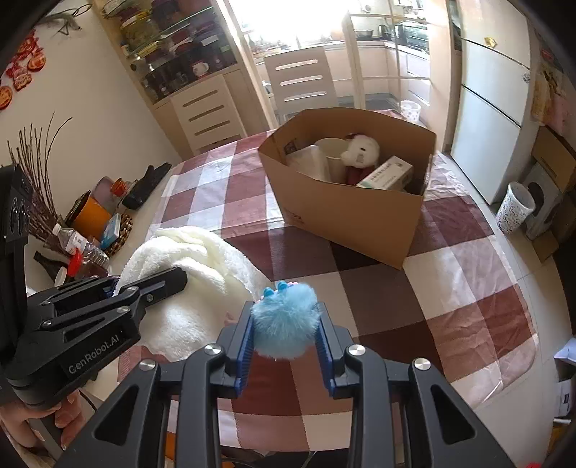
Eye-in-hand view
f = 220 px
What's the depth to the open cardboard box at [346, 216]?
It's roughly 11.0 in from the lens.
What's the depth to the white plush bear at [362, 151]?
It's roughly 11.8 in from the lens.
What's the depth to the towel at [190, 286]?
It's roughly 6.1 in from the lens.
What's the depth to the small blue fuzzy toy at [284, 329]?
It's roughly 3.8 in from the lens.
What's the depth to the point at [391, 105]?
It's roughly 77.1 in from the lens.
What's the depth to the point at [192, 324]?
It's roughly 5.5 in from the lens.
